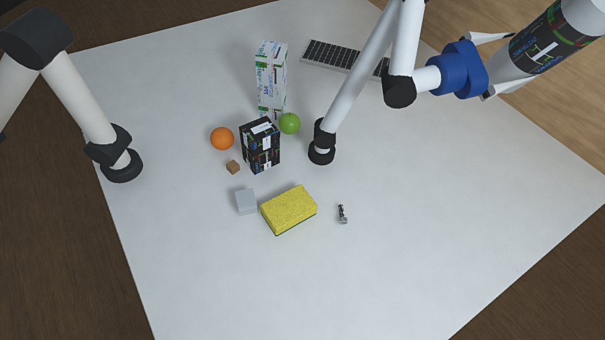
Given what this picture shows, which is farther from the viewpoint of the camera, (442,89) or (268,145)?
(268,145)

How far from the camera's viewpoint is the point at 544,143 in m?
0.977

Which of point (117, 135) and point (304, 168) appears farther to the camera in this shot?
point (304, 168)

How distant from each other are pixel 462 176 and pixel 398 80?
0.467 meters

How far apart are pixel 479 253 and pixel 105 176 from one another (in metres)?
0.902

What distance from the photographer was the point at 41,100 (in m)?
2.101

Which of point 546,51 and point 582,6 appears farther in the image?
point 546,51

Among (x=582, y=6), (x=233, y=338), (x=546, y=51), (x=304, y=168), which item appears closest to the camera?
(x=582, y=6)

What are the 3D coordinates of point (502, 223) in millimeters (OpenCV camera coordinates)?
(492, 132, 808)

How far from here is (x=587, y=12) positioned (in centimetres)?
47.0

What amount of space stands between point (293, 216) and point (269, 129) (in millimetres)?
211

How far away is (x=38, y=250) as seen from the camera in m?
1.543

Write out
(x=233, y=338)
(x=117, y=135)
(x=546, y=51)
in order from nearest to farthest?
(x=546, y=51)
(x=233, y=338)
(x=117, y=135)

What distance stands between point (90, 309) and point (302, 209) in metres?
1.239

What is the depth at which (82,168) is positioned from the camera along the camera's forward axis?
71.77 inches

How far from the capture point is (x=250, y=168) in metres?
0.847

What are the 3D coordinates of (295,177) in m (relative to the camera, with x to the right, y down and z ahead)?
(-0.018, 0.018, 0.849)

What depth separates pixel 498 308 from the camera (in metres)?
1.524

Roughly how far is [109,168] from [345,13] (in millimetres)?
1055

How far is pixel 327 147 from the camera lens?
0.818m

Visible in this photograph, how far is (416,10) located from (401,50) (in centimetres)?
6.2

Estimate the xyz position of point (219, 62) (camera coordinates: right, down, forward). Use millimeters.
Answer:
(-278, -362, 1100)

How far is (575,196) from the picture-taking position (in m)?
0.870
